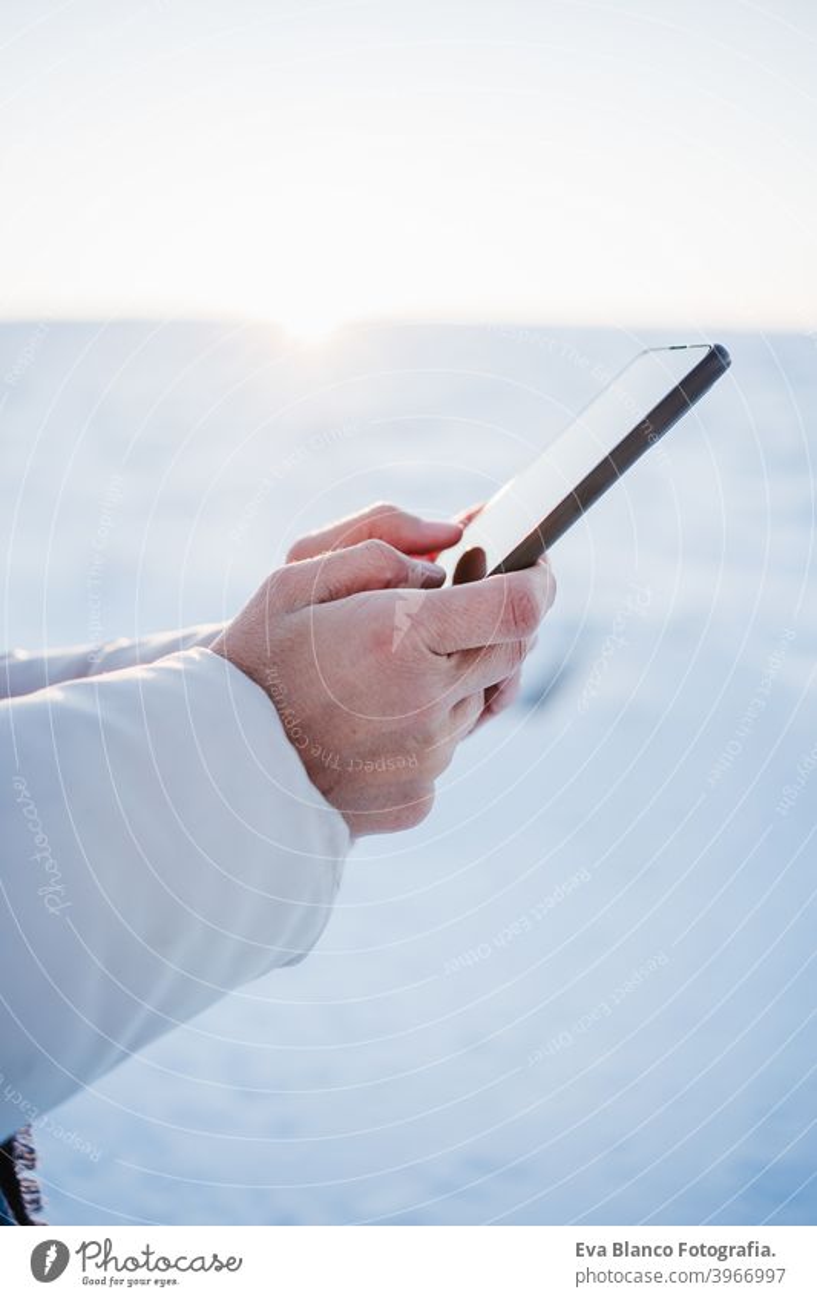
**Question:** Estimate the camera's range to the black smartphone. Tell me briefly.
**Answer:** Somewhere near 0.652 m.

